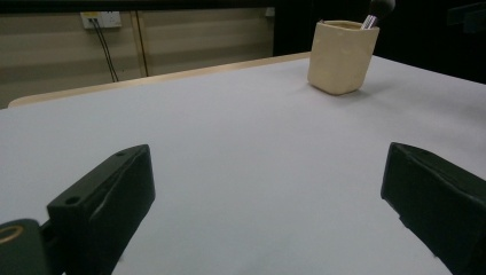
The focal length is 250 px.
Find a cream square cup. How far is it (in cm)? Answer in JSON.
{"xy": [342, 55], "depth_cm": 38.8}
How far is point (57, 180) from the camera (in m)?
0.234
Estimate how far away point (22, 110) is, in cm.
34.2
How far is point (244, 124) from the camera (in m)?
0.336
